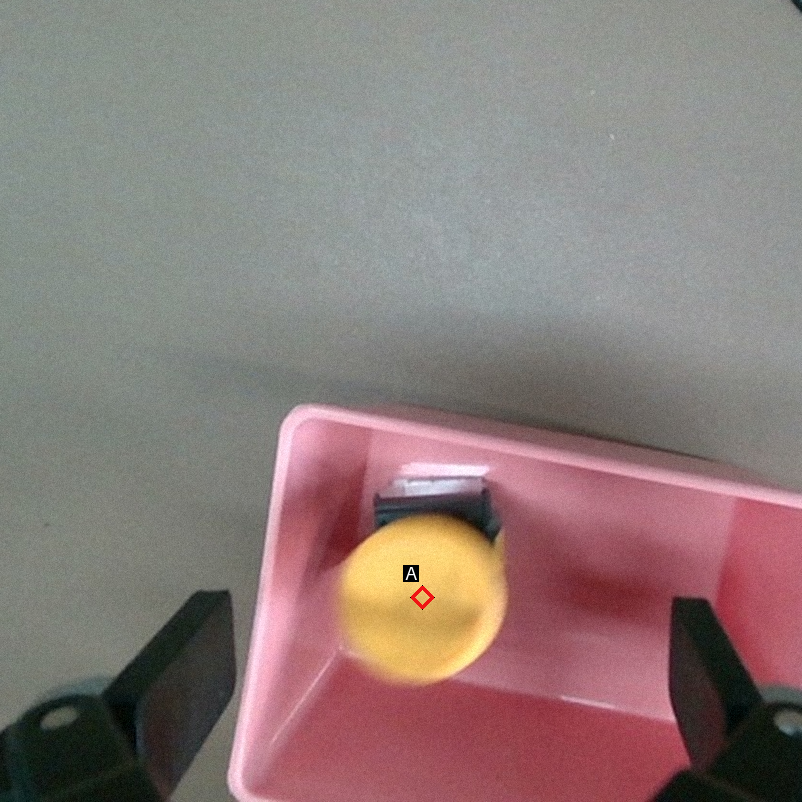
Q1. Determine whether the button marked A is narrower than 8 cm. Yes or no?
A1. yes

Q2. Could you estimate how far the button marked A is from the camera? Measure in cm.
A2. 18.0 cm

